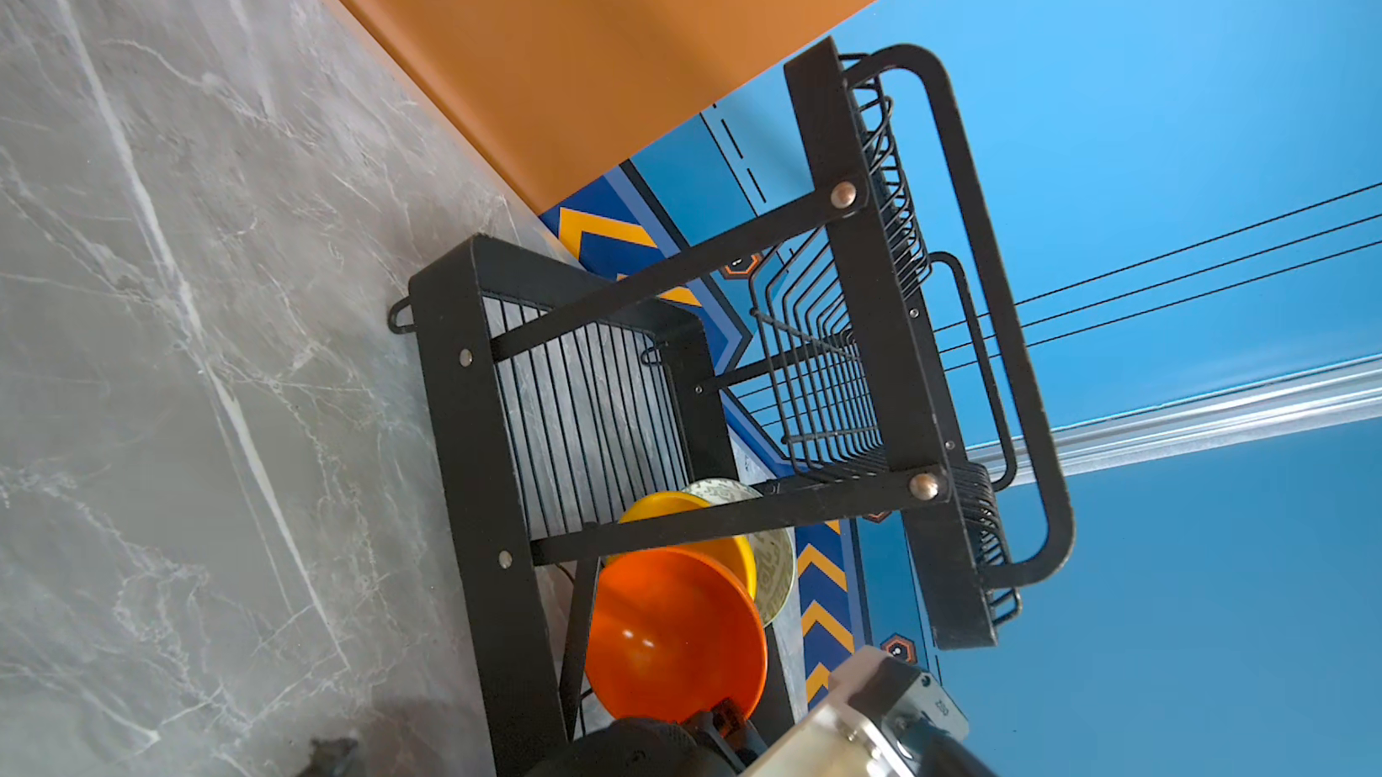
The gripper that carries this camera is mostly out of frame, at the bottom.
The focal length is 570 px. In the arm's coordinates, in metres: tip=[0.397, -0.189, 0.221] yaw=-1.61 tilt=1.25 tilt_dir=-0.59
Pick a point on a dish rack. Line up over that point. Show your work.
Dish rack: at (574, 385)
Spot straight below the gripper: (143, 766)
Offset right in the image ≈ 0.192 m
Offset up in the image ≈ 0.245 m
Image right, in the arm's axes = (cos(yaw), sin(yaw)) = (cos(-1.61), sin(-1.61)) = (-0.039, -0.999)
Image up, in the arm's axes = (-sin(yaw), cos(yaw)) = (0.999, -0.039)
Move = offset right * image right + offset up * image up = 0.192 * (-0.039, -0.999) + 0.245 * (0.999, -0.039) = (0.237, -0.201) m
Goal = tip + move = (0.397, -0.189) + (0.237, -0.201) = (0.634, -0.390) m
Length of the move = sqrt(0.237^2 + (-0.201)^2) = 0.311 m
Lined up already (within 0.02 m)? 0.311 >= 0.02, so no
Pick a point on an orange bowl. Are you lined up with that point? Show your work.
Orange bowl: at (675, 641)
Spot straight below the gripper: (143, 766)
Offset right in the image ≈ 0.212 m
Offset up in the image ≈ 0.060 m
Image right, in the arm's axes = (cos(yaw), sin(yaw)) = (cos(-1.61), sin(-1.61)) = (-0.039, -0.999)
Image up, in the arm's axes = (-sin(yaw), cos(yaw)) = (0.999, -0.039)
Move = offset right * image right + offset up * image up = 0.212 * (-0.039, -0.999) + 0.060 * (0.999, -0.039) = (0.052, -0.214) m
Goal = tip + move = (0.397, -0.189) + (0.052, -0.214) = (0.449, -0.403) m
Length of the move = sqrt(0.052^2 + (-0.214)^2) = 0.220 m
Lined up (within 0.02 m)? 0.220 >= 0.02, so no
